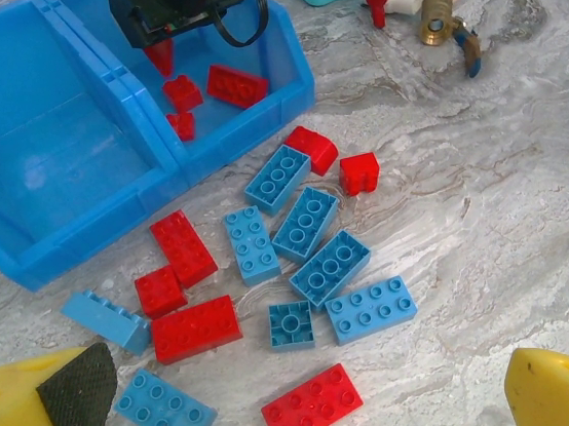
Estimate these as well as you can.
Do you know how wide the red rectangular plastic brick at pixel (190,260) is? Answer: Somewhere near 3.0 cm.
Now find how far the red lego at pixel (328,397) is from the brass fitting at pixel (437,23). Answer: About 43.0 cm.
